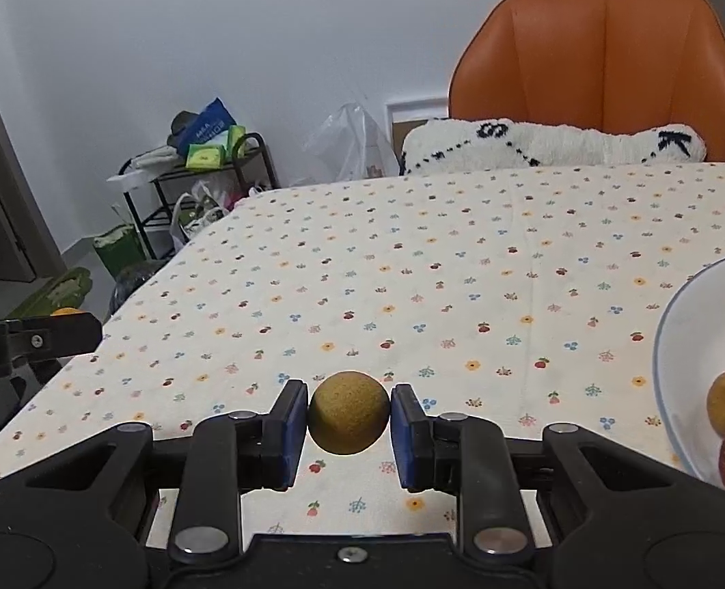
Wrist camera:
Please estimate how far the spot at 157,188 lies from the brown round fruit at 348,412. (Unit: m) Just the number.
2.23
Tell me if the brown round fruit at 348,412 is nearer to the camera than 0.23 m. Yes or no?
yes
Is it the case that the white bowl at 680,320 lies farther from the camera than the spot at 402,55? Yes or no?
no
